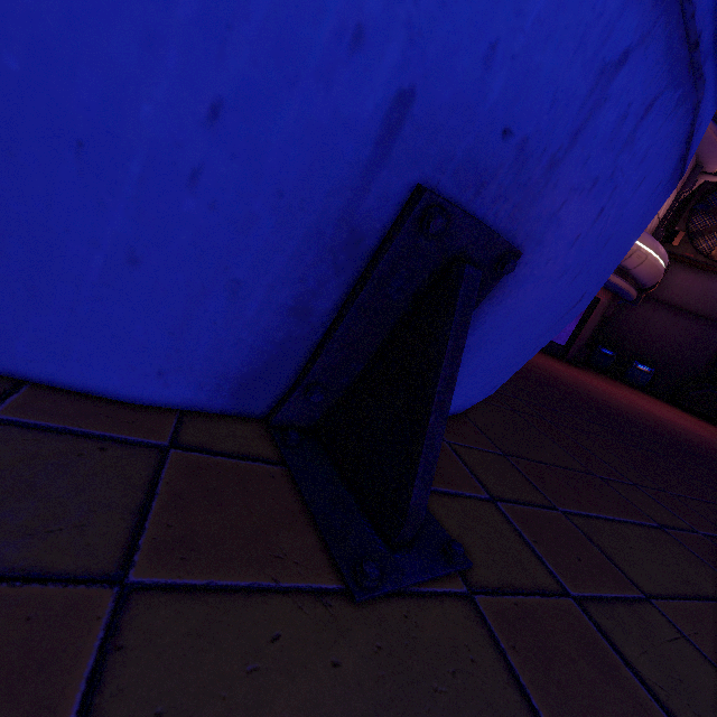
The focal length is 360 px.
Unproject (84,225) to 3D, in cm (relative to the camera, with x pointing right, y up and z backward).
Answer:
(-62, 30, -81)

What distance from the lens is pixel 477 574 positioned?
1120mm

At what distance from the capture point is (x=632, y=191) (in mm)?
1406

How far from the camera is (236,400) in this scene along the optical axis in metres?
1.30

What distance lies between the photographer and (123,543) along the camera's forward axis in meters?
0.77

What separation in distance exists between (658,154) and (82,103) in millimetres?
1816

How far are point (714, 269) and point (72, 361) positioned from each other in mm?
22195

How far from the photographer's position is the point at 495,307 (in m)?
1.43

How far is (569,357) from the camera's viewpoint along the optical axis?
549 inches

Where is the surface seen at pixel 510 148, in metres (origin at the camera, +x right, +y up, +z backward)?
(0.41, 0.57, -0.97)

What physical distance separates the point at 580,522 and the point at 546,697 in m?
1.10

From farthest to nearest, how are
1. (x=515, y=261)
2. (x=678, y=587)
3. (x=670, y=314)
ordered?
(x=670, y=314) → (x=678, y=587) → (x=515, y=261)

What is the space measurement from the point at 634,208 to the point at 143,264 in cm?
193

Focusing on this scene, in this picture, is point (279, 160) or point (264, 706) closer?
point (264, 706)

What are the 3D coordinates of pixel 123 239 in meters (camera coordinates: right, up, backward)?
(-0.55, 0.28, -0.83)

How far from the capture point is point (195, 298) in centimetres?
96

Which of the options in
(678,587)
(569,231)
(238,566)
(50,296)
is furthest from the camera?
(678,587)

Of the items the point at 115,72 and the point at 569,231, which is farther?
the point at 569,231

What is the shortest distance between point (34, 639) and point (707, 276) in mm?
23003

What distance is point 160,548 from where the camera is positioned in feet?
2.60

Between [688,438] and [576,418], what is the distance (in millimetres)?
4597

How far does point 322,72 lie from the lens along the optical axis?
73cm

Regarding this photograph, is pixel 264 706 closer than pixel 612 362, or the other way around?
pixel 264 706
